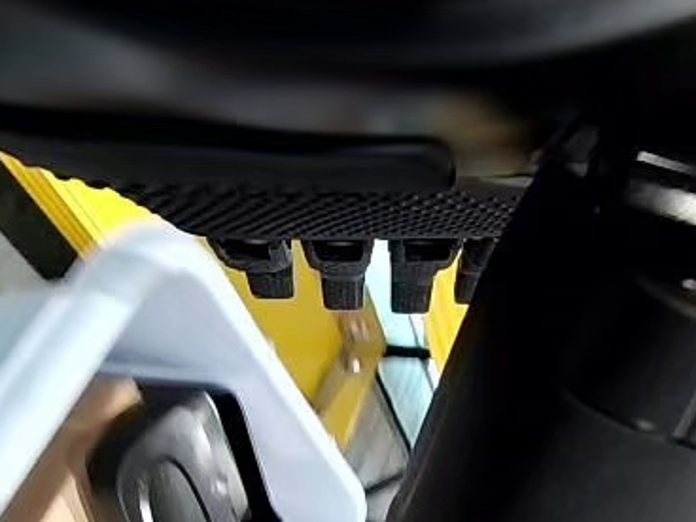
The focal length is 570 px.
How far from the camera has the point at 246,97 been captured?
0.057 m

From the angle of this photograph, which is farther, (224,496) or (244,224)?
(224,496)

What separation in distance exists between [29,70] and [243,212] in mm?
33

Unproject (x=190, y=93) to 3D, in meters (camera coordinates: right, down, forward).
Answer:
(-0.015, -0.015, 0.058)

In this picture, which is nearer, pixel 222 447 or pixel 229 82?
pixel 229 82

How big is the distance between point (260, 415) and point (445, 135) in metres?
0.452

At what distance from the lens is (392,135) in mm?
59

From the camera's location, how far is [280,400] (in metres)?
0.463

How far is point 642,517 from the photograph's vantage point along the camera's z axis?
0.053m

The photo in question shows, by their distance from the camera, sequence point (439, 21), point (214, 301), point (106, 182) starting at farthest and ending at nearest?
point (214, 301) > point (106, 182) > point (439, 21)

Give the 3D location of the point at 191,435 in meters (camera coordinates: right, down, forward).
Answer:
(-0.113, 0.127, 0.410)

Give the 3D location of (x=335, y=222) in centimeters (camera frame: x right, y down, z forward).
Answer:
(-0.2, -0.6, 8.9)

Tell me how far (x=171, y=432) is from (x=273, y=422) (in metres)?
0.112

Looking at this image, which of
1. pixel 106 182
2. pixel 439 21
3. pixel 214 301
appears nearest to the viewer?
pixel 439 21

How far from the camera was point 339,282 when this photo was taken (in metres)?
0.158

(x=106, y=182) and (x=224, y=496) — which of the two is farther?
(x=224, y=496)

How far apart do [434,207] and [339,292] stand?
0.084 m

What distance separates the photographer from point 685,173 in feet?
0.169

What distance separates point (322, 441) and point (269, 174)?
476 millimetres

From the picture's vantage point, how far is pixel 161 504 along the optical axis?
1.290 ft

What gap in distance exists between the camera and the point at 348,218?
3.47 inches

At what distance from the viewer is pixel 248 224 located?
0.092m
